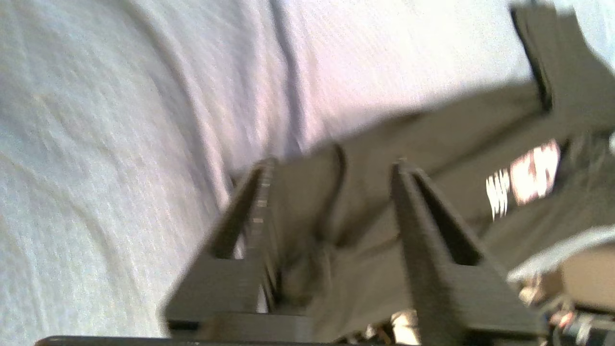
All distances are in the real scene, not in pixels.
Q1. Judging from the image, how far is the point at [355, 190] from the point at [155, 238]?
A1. 6.0 inches

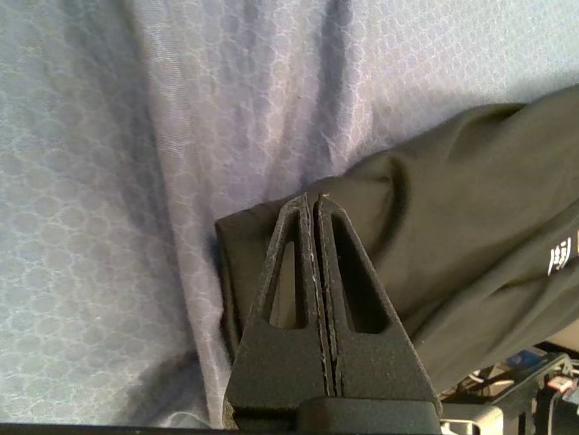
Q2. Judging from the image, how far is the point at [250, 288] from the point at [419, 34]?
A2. 6.0 inches

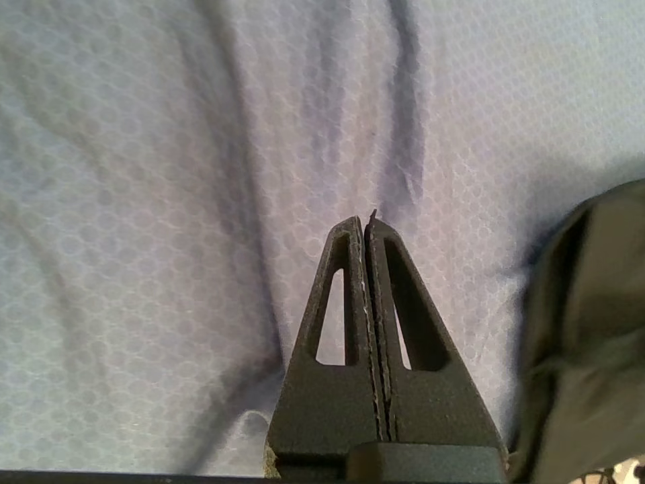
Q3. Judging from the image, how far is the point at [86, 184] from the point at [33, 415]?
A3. 3.6 inches

